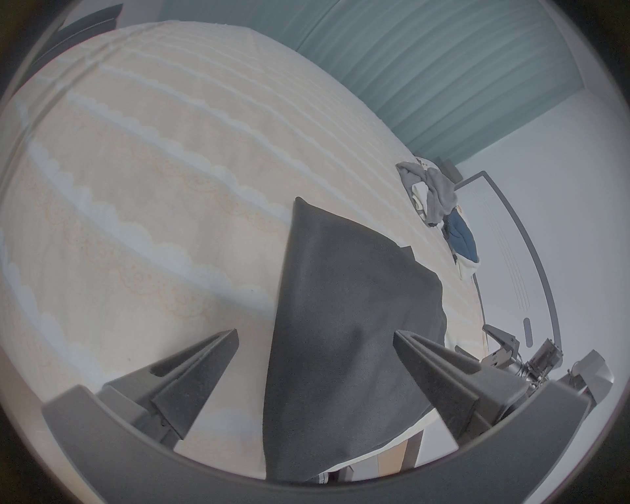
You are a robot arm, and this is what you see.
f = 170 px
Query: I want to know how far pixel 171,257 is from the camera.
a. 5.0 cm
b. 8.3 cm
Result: b. 8.3 cm
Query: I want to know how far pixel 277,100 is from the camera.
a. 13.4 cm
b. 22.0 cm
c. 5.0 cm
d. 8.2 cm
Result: b. 22.0 cm
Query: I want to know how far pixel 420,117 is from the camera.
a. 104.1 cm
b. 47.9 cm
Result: a. 104.1 cm
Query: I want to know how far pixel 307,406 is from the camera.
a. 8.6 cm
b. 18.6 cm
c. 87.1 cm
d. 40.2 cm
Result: a. 8.6 cm
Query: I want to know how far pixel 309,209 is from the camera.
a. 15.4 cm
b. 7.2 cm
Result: a. 15.4 cm
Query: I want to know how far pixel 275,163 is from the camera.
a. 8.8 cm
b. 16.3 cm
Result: b. 16.3 cm
